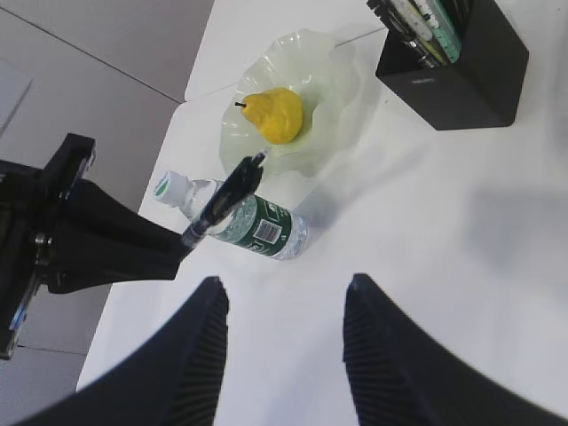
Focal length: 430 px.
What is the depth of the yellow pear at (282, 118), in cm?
54.7
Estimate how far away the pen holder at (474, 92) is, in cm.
35.9
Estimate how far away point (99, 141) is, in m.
1.30
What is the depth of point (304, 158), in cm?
53.8
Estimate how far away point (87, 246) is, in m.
0.26
